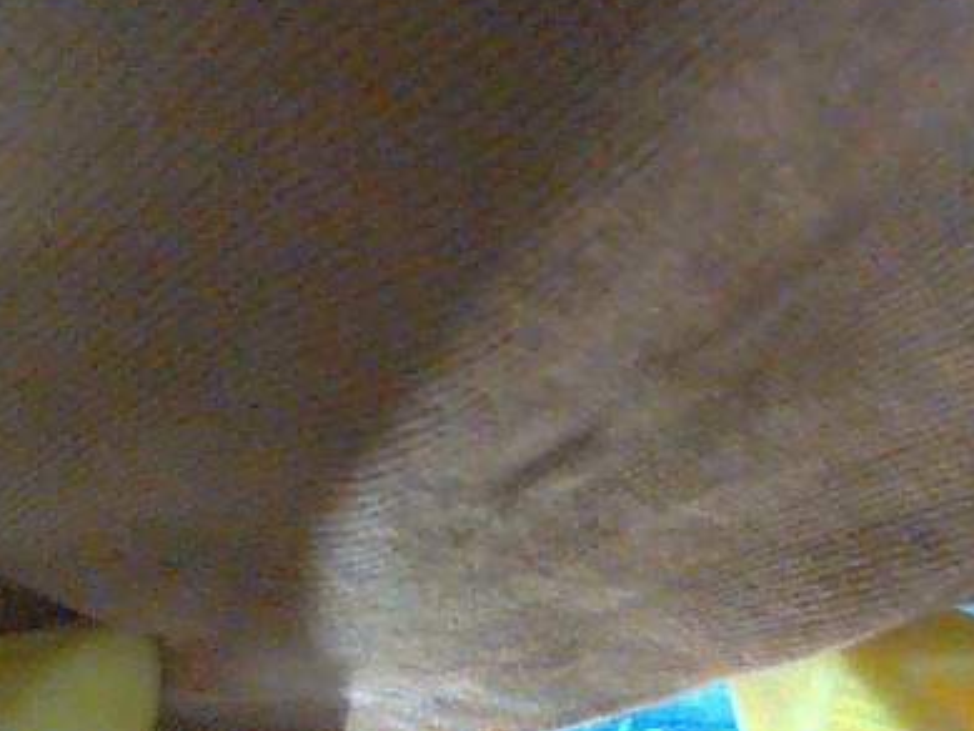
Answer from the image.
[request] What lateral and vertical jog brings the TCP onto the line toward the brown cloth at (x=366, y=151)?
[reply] 0.005 m to the left and 0.051 m up
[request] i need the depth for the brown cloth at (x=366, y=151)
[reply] roughly 0.061 m
